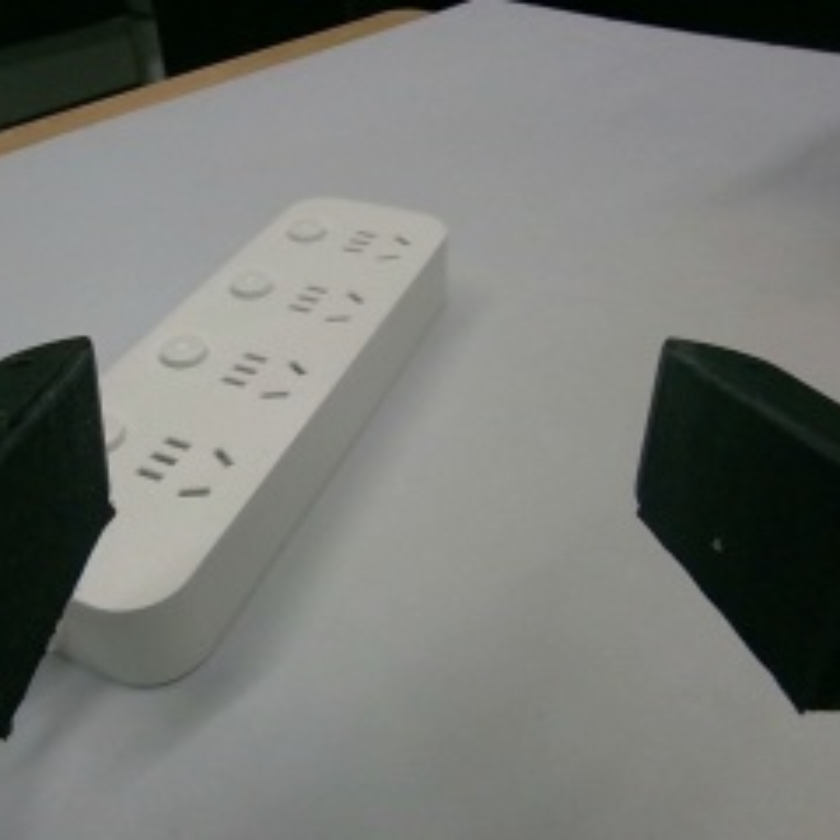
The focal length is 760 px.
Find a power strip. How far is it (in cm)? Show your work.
Location: (243, 393)
Edges: (128, 354), (322, 485)
Size in the image = sqrt((322 - 128)**2 + (485 - 354)**2) = 234 px
Actual size ~ 7.5 cm
Distance = focal length * actual size / size in the image = 760 * 7.5 / 234 = 24.4 cm
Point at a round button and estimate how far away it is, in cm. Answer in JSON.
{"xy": [183, 351], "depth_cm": 23.9}
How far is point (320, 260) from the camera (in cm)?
28.1
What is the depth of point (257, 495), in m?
0.196
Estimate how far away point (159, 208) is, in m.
0.392
